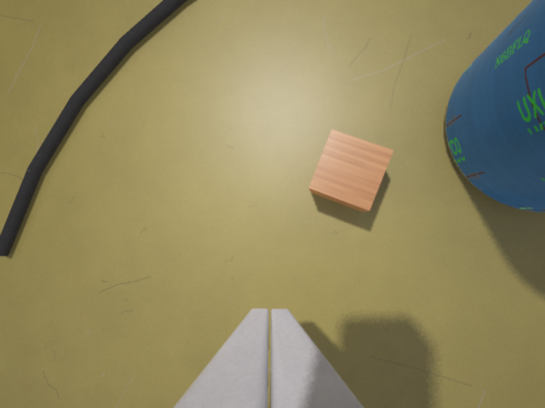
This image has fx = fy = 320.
From where the picture was taken, the block at 350,171 is about 0.121 metres away.
The estimated depth of the point at 398,380 from the camera is 0.138 metres.
The z-distance from the camera to the point at 249,168 is 0.152 metres.
